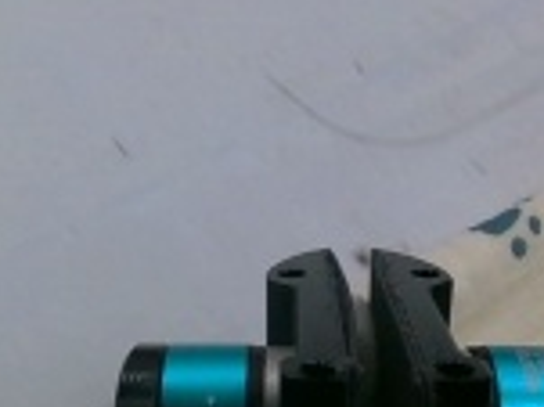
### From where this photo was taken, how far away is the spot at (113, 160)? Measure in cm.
It's 16.9 cm away.

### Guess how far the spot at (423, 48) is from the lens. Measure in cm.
The depth is 20.9 cm.

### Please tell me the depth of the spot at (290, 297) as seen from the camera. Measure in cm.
9.6 cm, roughly.

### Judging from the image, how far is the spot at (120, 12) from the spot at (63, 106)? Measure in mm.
~35 mm

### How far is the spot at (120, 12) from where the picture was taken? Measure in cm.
It's about 19.9 cm away.

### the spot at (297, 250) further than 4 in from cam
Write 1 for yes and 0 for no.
1

